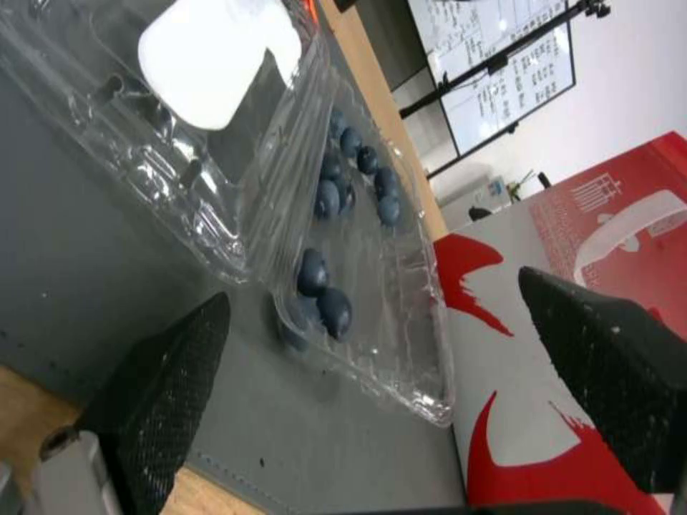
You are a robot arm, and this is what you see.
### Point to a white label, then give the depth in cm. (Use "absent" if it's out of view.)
(x=211, y=66), 13.5 centimeters

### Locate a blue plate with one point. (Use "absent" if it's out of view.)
absent

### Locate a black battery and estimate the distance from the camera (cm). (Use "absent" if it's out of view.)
absent

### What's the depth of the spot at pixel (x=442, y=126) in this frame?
293.6 centimeters

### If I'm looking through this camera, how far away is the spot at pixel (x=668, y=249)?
30.5 centimeters

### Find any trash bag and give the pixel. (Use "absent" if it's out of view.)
absent

